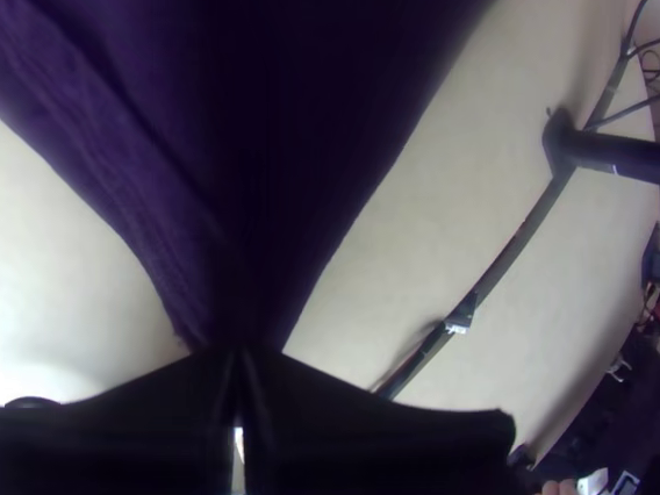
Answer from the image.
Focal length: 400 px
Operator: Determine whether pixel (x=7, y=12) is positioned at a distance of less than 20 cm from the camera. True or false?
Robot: true
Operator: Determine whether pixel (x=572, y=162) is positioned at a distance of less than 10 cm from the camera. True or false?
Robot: false
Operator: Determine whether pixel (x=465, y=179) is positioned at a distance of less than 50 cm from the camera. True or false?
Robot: true
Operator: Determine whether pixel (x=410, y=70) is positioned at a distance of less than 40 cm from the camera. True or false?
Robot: true
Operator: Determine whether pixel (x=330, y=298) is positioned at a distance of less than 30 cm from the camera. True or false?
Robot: true
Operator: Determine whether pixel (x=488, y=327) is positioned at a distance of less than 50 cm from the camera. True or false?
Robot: true
